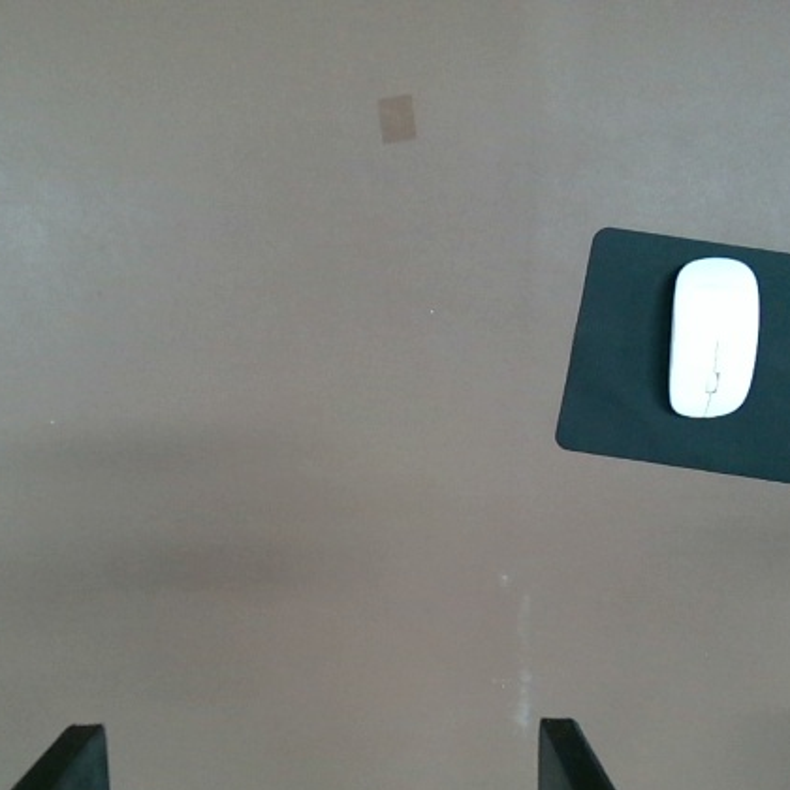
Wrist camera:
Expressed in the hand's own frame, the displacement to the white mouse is 24.6 cm right, 13.8 cm up and 35.0 cm forward.
